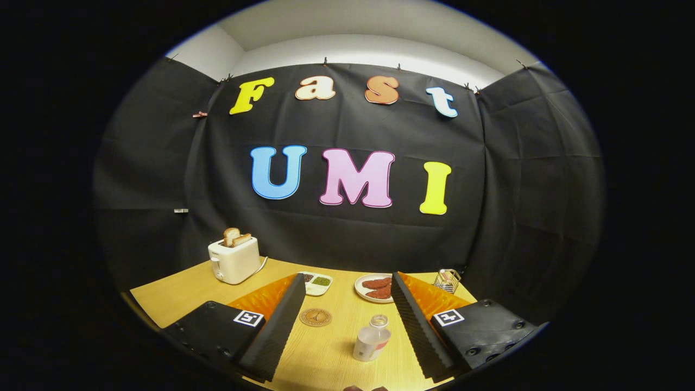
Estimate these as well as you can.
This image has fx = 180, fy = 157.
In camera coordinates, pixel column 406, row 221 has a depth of 81.8 cm.
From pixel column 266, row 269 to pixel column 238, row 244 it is 19.4 cm.
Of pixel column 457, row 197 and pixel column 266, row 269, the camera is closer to pixel column 266, row 269.
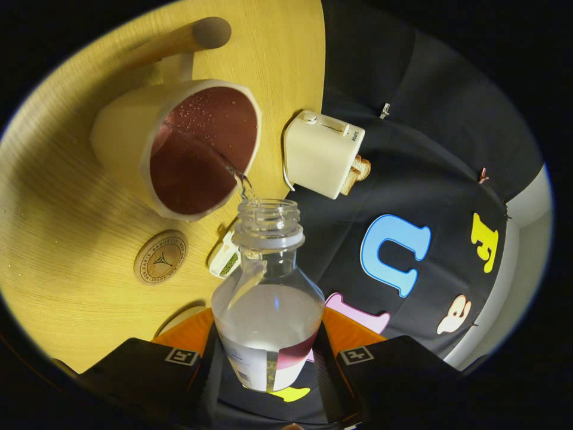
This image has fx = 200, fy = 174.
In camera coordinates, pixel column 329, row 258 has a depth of 63.1 cm.
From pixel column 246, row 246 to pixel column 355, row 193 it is 69.0 cm.
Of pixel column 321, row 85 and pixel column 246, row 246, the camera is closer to pixel column 246, row 246.
